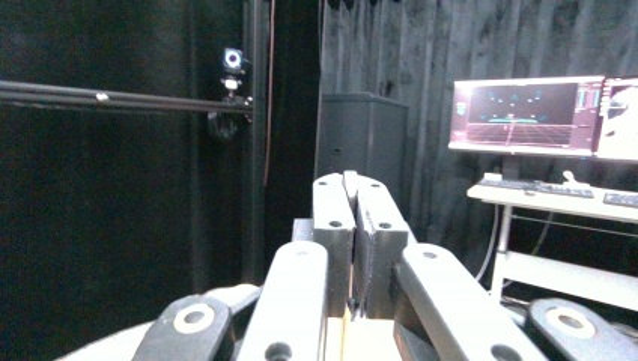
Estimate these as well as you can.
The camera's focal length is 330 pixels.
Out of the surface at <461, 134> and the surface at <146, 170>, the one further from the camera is the surface at <461, 134>.
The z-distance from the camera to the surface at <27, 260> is 91.1 centimetres.
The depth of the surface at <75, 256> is 101.2 centimetres.
